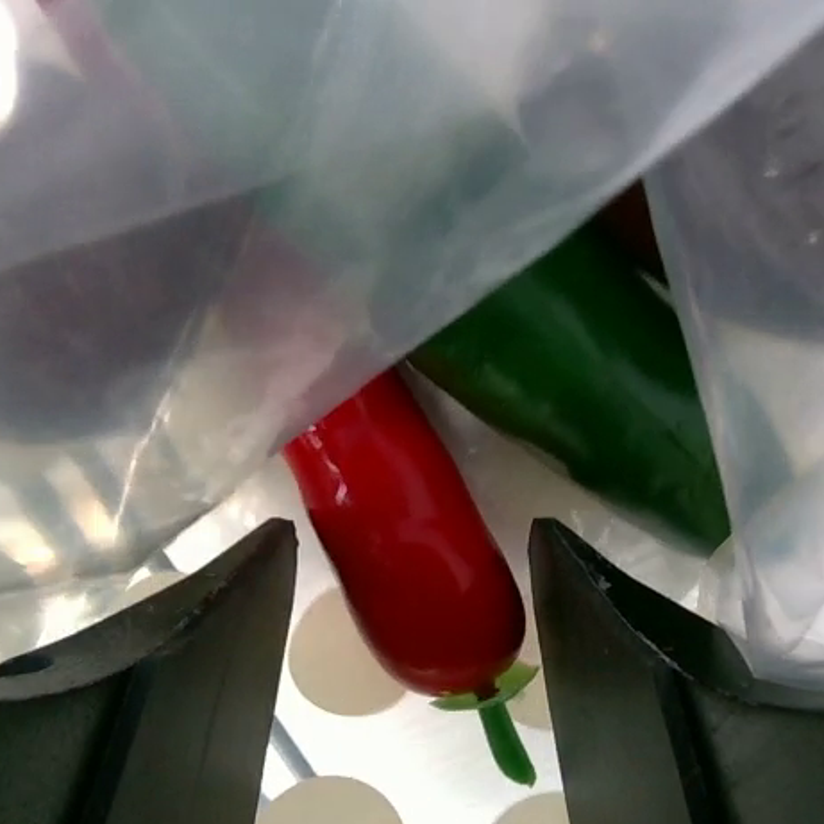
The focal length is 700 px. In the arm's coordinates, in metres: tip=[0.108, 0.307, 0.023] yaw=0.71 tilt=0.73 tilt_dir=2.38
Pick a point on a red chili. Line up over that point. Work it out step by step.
Red chili: pixel (433, 597)
Where the gripper would land: (409, 530)
Error right in the picture ≈ 0.006 m
Error up in the picture ≈ -0.010 m
Picture right, in the arm's axes = (cos(yaw), sin(yaw)) = (cos(0.71), sin(0.71)) = (0.758, 0.652)
Picture up, in the arm's axes = (-sin(yaw), cos(yaw)) = (-0.652, 0.758)
Move = error right × picture right + error up × picture up = 0.006 × (0.758, 0.652) + (-0.010) × (-0.652, 0.758) = (0.011, -0.004) m
Goal = tip + move = (0.108, 0.307) + (0.011, -0.004) = (0.119, 0.303) m
Distance to move = √(0.011² + (-0.004)²) = 0.012 m
Lined up to begin with (within 0.02 m)? 0.012 < 0.02, so yes
